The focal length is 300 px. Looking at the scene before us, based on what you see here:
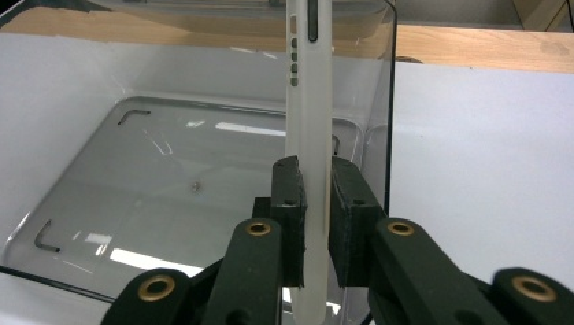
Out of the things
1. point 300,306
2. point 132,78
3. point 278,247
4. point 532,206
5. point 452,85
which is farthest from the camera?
point 132,78

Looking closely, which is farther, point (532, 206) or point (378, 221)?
point (532, 206)

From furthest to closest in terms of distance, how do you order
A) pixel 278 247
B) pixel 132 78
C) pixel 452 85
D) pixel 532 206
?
pixel 132 78, pixel 452 85, pixel 532 206, pixel 278 247

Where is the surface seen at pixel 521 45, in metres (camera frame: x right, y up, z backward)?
(0.241, 0.120, -0.305)

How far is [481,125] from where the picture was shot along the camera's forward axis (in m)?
0.226

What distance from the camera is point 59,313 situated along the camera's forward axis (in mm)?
171

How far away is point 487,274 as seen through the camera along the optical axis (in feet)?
0.543

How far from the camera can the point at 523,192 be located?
0.192 m

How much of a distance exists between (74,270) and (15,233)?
0.060 m

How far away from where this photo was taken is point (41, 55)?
0.330m

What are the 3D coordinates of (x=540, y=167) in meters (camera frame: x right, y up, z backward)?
(0.173, -0.004, -0.201)

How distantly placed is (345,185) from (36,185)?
0.827 feet

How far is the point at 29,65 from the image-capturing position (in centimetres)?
32.2

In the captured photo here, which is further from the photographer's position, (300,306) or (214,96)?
(214,96)

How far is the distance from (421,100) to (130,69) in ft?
0.921

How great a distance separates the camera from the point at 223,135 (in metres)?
0.240

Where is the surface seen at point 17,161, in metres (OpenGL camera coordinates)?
(-0.222, 0.001, -0.243)

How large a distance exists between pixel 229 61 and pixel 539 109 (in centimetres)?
26.9

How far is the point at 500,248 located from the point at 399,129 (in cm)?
10.3

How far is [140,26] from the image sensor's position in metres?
0.355

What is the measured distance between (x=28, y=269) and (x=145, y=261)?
7.7 centimetres

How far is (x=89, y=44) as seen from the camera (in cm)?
33.7

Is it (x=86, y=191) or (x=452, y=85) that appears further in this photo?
(x=452, y=85)
